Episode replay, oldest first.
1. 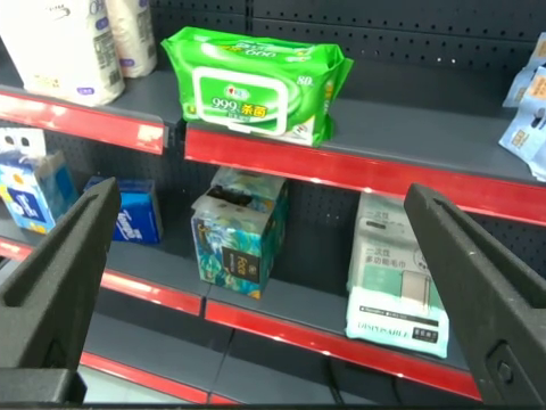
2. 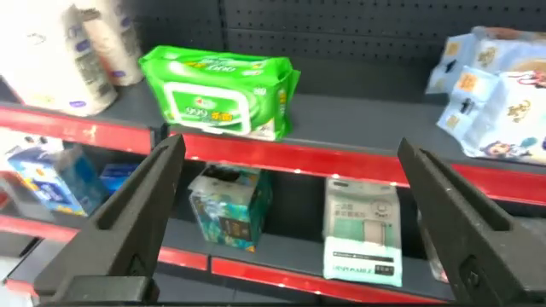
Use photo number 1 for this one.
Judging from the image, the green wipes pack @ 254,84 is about 7.9 inches long.
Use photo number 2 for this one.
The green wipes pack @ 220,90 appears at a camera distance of 14.6 inches.
